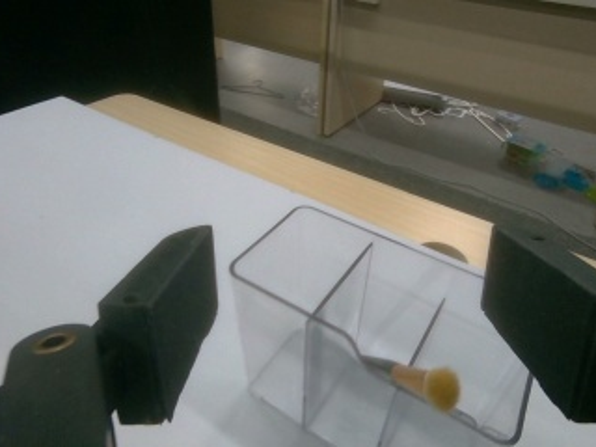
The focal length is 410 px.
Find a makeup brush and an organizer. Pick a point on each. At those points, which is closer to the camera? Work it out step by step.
Makeup brush: pixel (442, 384), depth: about 11.0 cm
Organizer: pixel (349, 297), depth: about 19.6 cm
Depths: 11.0 < 19.6
Closer to the camera: makeup brush
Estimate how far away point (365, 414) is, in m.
0.18
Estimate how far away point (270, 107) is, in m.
2.17
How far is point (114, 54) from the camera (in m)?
1.09
